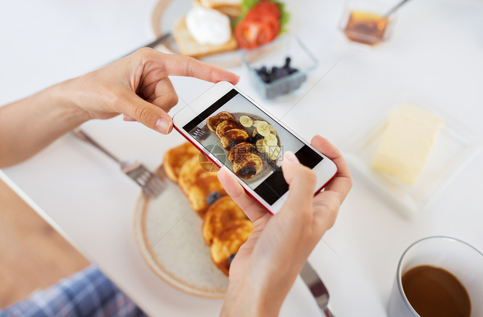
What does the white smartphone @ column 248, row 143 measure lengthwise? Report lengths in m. 0.148
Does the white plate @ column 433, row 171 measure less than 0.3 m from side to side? yes
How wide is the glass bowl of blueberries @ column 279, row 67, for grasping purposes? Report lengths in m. 0.105
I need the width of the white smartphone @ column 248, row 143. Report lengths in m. 0.065
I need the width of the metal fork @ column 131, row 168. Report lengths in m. 0.022
